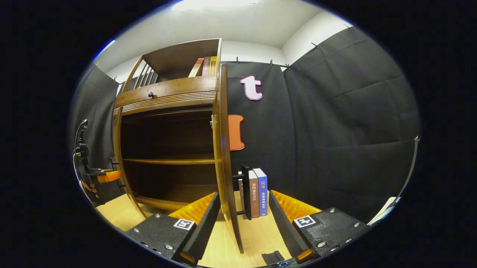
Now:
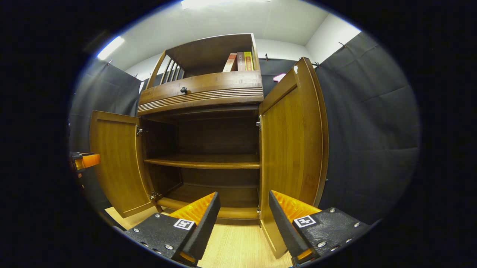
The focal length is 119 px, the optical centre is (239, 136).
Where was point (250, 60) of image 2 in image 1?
[214, 65]
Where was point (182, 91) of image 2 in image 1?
[149, 95]
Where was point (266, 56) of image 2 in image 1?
[237, 59]
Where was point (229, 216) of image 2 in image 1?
hidden
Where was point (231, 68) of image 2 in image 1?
[197, 72]
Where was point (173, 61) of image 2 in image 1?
[148, 66]
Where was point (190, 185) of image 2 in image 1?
[163, 184]
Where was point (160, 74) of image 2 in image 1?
[135, 77]
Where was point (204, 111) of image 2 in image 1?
[167, 112]
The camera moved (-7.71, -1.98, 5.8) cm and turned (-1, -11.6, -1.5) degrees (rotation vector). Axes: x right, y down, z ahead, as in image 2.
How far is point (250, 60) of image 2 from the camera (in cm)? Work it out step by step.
Match in image 1: (214, 65)
Lens distortion: too large to triangulate
Depth: about 57.6 cm
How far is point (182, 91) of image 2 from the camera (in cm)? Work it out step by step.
Match in image 1: (149, 95)
Lens distortion: too large to triangulate
Depth: about 38.9 cm
